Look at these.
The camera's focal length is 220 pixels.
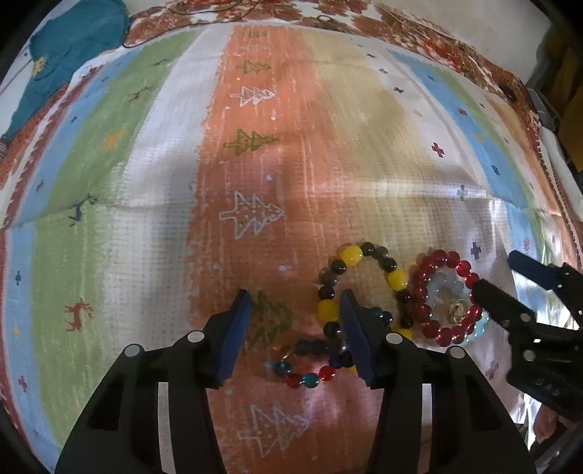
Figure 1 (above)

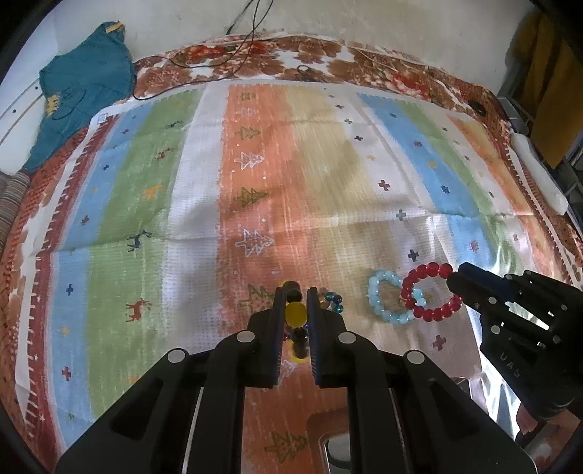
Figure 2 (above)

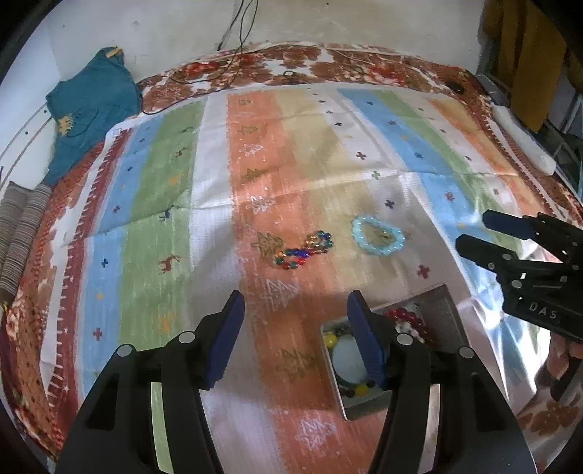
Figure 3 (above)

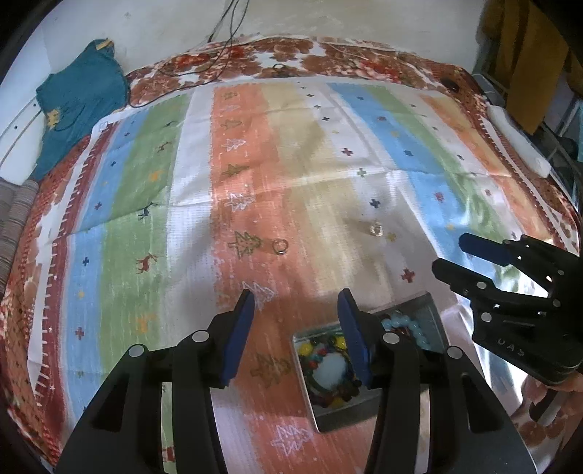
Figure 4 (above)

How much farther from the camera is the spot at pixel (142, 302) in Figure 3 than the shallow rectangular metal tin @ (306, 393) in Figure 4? 9 cm.
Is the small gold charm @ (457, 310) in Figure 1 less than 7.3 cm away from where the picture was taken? No.
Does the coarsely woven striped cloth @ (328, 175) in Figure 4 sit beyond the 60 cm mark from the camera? No.
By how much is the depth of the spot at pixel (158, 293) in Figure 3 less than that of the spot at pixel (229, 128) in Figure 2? 9 cm.
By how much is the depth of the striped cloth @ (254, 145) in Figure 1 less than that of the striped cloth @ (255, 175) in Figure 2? 13 cm.
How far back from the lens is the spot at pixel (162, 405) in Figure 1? Approx. 9 cm.
